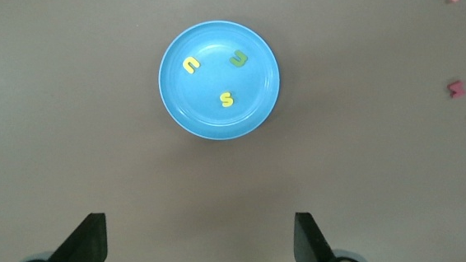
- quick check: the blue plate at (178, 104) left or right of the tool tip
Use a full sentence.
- With the gripper as reference, the blue plate at (178, 104) sits to the left.
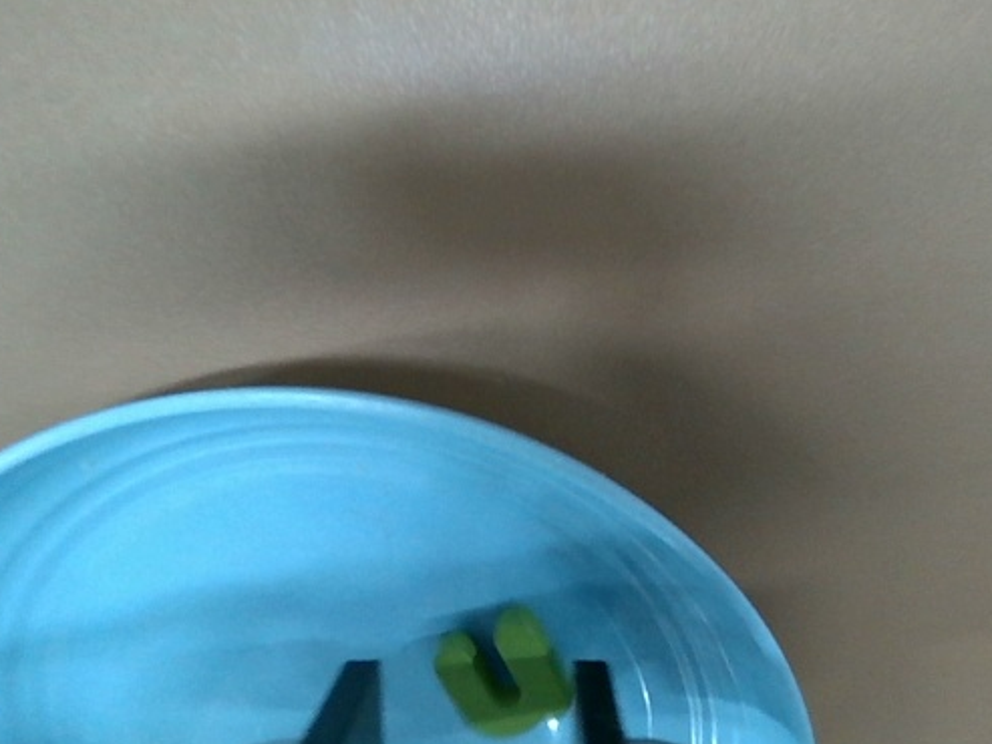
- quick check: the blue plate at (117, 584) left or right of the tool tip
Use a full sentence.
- With the gripper as reference, the blue plate at (117, 584) sits to the left.
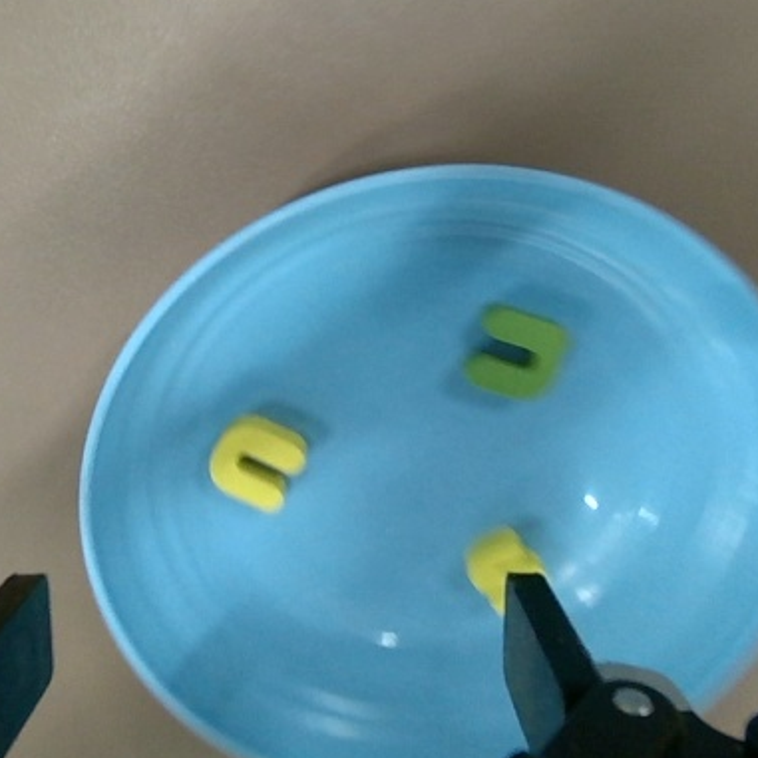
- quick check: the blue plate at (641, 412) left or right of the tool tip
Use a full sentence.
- With the gripper as reference, the blue plate at (641, 412) sits to the right.
